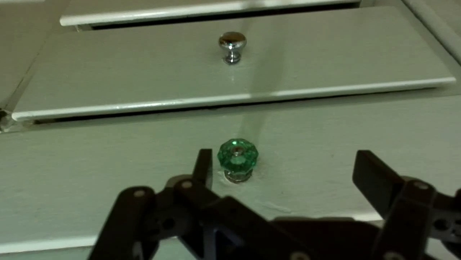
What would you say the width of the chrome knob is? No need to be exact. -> 25 millimeters
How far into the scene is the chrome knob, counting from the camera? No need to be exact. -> 277 millimeters
